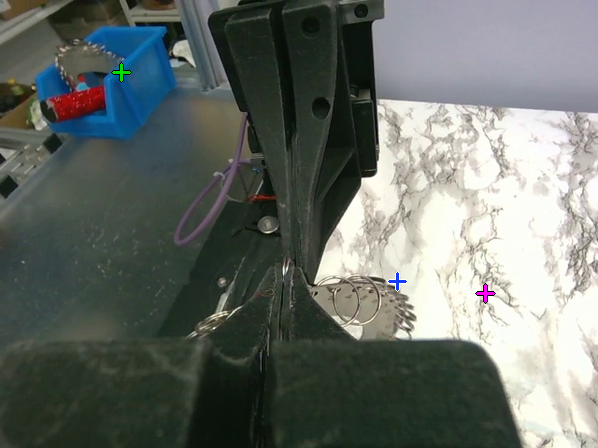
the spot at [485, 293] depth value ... 41cm.
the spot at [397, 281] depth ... 43cm.
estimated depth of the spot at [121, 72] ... 62cm.
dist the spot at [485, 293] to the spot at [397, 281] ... 10cm.
